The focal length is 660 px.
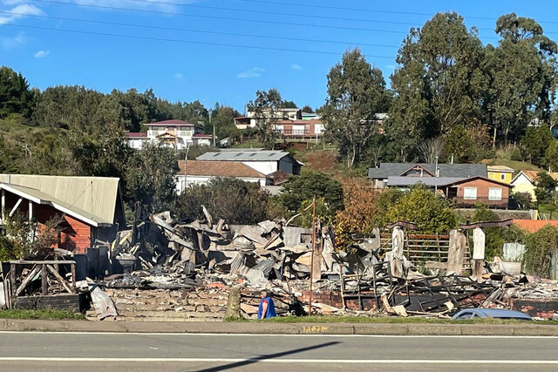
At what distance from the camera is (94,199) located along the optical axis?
1428 inches

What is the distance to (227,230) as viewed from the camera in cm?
3475

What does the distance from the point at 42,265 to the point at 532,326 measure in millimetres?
13279

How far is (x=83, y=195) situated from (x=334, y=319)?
82.5ft

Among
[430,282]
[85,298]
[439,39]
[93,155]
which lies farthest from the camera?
[439,39]

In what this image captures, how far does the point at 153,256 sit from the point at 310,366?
24.2 metres

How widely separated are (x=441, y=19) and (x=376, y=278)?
2392 inches

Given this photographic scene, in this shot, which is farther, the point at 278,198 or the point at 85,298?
the point at 278,198

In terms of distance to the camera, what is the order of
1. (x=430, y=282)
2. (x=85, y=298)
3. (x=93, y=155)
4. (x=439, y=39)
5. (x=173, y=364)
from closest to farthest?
(x=173, y=364), (x=85, y=298), (x=430, y=282), (x=93, y=155), (x=439, y=39)

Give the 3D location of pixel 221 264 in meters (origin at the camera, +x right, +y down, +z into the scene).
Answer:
(-2.63, 3.61, 30.23)

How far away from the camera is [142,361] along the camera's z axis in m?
9.70

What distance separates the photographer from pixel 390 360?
1018 centimetres

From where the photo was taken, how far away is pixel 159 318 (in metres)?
20.2

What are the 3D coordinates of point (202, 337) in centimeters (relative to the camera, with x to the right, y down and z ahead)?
(-142, 282, 1223)

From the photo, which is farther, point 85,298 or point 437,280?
point 437,280

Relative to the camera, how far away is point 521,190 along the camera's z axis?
243 feet

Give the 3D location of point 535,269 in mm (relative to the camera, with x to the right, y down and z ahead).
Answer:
(13000, 4238, 33281)

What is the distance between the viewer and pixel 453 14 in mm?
77938

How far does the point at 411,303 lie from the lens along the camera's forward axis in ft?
72.3

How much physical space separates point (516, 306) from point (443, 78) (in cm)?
5857

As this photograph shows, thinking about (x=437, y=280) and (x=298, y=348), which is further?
(x=437, y=280)

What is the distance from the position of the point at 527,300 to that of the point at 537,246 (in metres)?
13.0

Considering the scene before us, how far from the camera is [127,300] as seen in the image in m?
21.6
